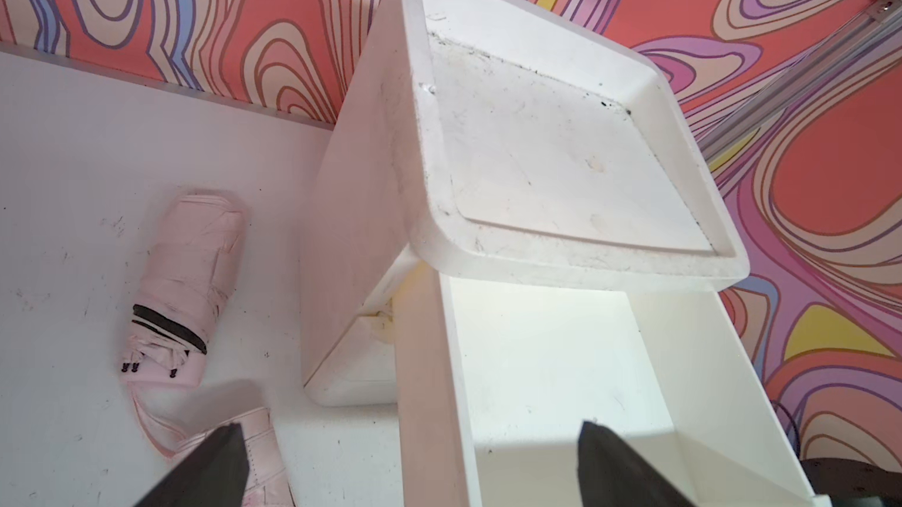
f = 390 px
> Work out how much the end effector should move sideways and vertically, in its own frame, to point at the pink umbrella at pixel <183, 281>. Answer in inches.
The gripper should go 7.1 inches left and 3.7 inches down.
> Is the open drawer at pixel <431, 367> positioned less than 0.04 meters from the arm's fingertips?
No.
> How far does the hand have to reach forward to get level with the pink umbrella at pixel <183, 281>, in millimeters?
Close to 202 millimeters.
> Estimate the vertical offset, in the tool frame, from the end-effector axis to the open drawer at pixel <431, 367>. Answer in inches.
The up/down move of the end effector in its own frame that lines it up with the open drawer at pixel <431, 367> is 1.7 inches down.
